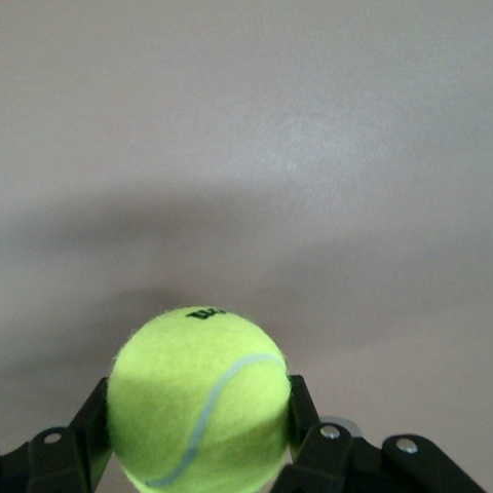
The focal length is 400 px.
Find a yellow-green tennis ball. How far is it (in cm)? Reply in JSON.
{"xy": [199, 384], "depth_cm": 12.2}
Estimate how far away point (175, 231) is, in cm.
23.8
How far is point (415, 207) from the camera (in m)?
0.240
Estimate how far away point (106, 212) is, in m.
0.235
